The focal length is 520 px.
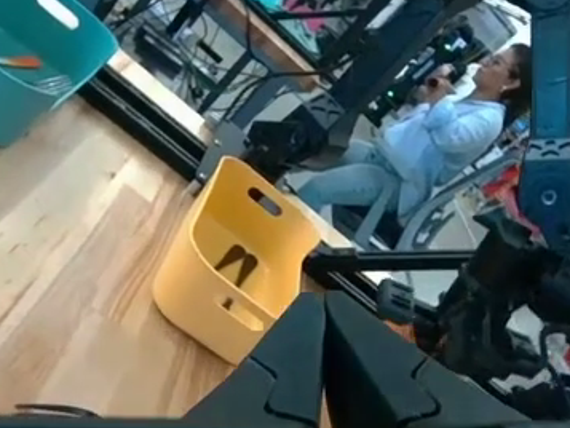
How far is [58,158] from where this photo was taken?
0.49 m

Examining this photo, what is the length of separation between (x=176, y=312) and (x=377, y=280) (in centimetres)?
41.0

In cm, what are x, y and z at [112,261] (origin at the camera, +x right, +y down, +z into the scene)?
(-14.9, 4.1, 44.5)

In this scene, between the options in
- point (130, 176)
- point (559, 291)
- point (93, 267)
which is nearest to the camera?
point (93, 267)

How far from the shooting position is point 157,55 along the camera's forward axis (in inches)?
100.61

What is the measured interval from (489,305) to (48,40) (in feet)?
1.76

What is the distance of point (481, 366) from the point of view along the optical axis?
0.49 m

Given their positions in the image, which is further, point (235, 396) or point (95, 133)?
point (95, 133)

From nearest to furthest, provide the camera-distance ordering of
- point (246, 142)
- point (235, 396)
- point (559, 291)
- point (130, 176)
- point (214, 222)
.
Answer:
point (235, 396), point (559, 291), point (130, 176), point (214, 222), point (246, 142)

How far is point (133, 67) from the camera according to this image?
731 millimetres

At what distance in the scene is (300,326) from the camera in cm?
8.5

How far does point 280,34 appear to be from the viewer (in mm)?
1694

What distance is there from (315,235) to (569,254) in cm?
25.5

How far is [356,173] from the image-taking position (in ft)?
6.98

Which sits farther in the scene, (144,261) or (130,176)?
(130,176)

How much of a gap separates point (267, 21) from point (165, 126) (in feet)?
3.81

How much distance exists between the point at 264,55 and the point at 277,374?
1616 millimetres

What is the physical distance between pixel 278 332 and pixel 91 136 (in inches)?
20.45

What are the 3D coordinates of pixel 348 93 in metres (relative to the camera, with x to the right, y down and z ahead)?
(0.071, -0.134, 0.582)

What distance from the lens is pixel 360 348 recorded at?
7.7cm

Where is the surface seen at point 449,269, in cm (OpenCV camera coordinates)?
(21.3, 7.2, 67.0)

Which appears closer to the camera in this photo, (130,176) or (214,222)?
(130,176)

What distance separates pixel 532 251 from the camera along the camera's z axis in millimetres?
484
